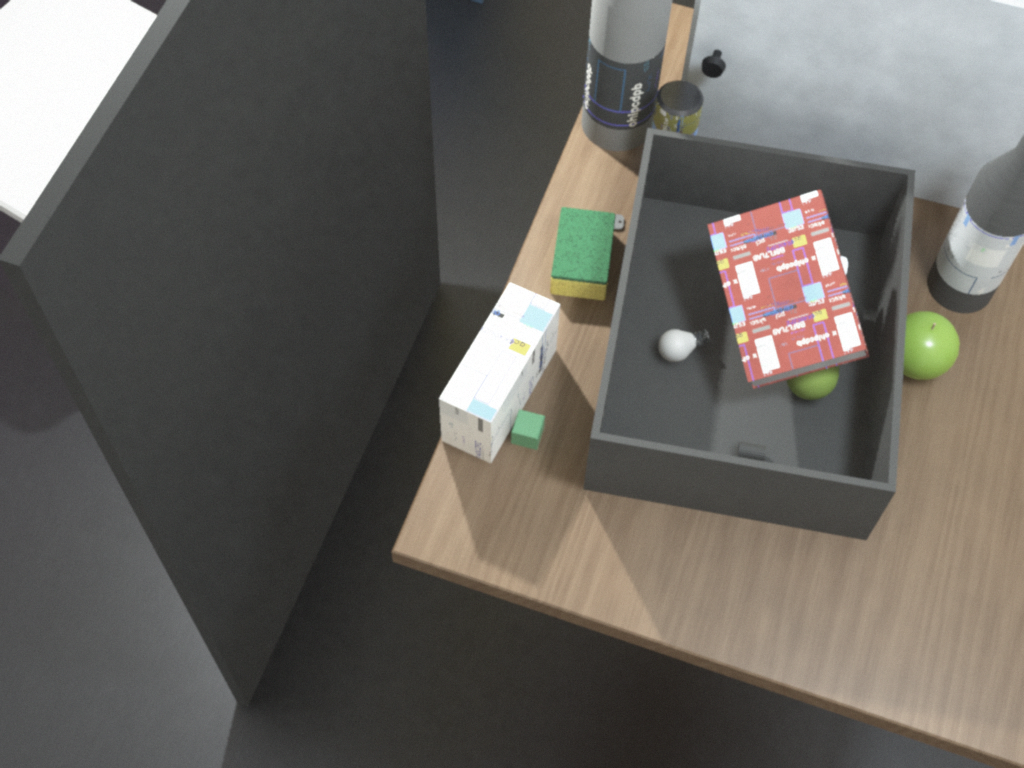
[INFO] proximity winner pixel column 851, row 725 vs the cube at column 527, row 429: cube at column 527, row 429
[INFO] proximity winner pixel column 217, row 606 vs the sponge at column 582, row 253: sponge at column 582, row 253
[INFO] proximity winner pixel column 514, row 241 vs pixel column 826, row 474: pixel column 826, row 474
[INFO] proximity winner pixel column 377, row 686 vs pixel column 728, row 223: pixel column 728, row 223
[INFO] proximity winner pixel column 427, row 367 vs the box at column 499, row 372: box at column 499, row 372
